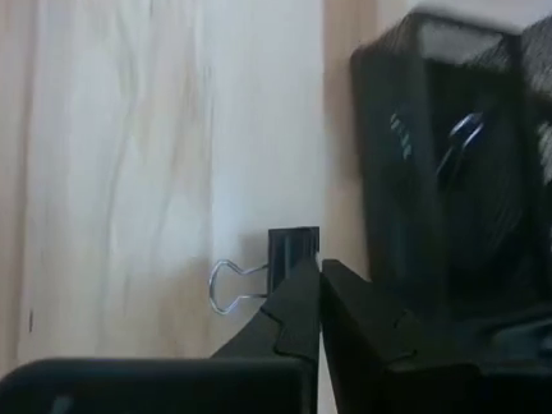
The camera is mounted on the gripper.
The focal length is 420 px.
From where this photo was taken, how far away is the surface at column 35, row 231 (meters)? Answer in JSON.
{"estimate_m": 0.118}

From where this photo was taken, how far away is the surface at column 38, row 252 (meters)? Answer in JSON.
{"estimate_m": 0.118}

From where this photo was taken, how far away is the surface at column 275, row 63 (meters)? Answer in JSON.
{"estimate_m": 0.154}

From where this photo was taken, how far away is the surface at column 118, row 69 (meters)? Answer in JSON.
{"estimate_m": 0.131}

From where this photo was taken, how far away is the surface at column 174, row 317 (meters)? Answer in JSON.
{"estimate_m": 0.131}

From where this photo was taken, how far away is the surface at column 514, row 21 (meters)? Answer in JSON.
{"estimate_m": 0.213}

